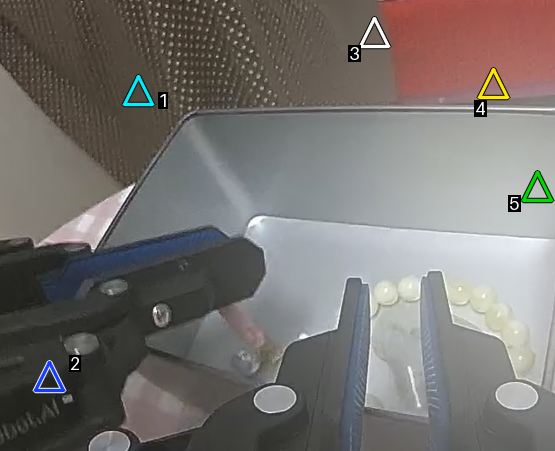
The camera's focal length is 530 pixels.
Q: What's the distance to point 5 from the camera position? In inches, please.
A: roughly 6.3 in
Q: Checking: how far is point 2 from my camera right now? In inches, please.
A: roughly 3.3 in
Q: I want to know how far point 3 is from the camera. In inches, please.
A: roughly 39.4 in
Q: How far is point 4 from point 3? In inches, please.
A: roughly 12.4 in
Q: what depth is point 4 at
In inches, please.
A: roughly 43.0 in
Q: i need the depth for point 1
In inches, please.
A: roughly 31.3 in
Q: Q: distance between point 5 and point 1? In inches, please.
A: roughly 28.8 in
